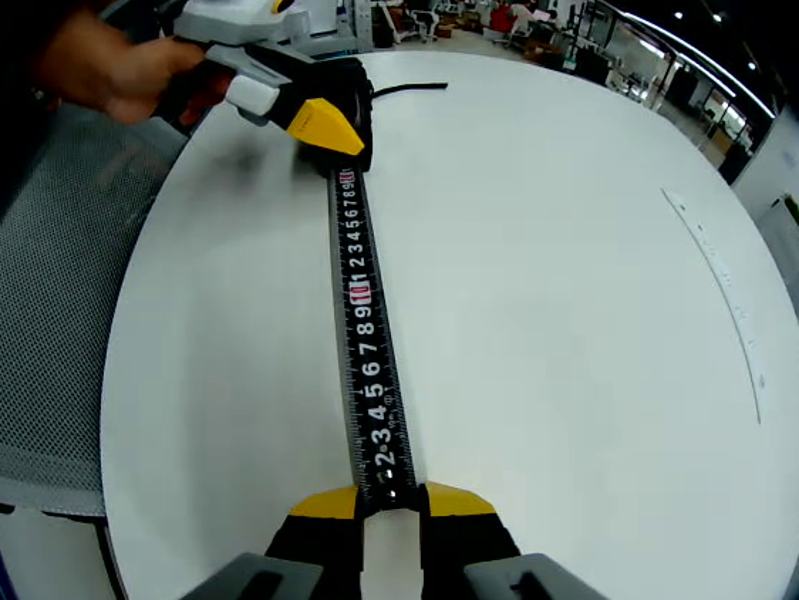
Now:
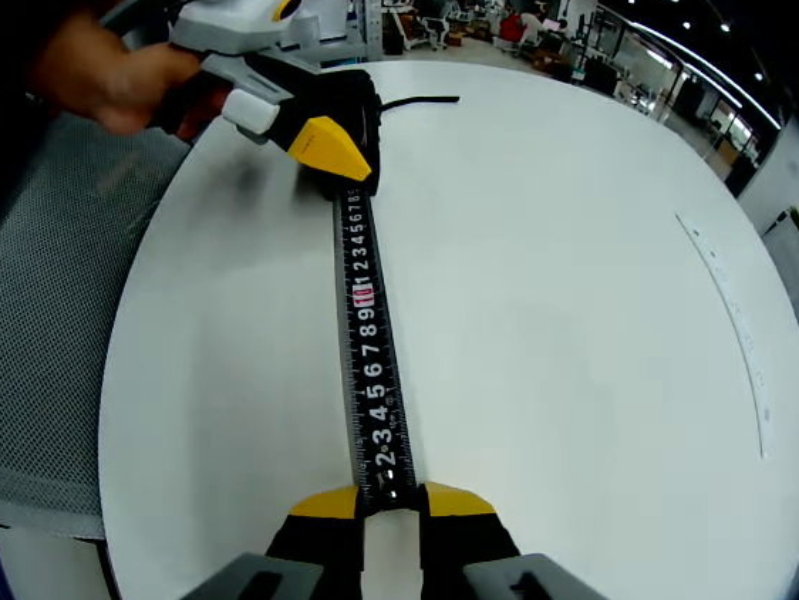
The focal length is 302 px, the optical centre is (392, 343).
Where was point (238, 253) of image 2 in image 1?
[237, 230]
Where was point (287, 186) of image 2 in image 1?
[285, 166]
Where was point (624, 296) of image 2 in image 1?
[611, 268]
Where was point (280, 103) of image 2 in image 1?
[280, 86]
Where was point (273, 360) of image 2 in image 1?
[271, 325]
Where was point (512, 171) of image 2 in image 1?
[501, 152]
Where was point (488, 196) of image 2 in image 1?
[477, 175]
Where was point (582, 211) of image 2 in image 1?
[569, 189]
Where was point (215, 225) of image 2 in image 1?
[215, 206]
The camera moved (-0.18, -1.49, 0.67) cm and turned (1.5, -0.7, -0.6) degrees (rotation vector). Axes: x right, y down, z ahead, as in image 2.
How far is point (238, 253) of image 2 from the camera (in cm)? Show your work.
Same point in image 1: (237, 230)
Lens distortion: too large to triangulate
Depth ~ 17.5 cm
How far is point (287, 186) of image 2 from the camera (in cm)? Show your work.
Same point in image 1: (285, 166)
Lens distortion: too large to triangulate
Depth ~ 20.0 cm
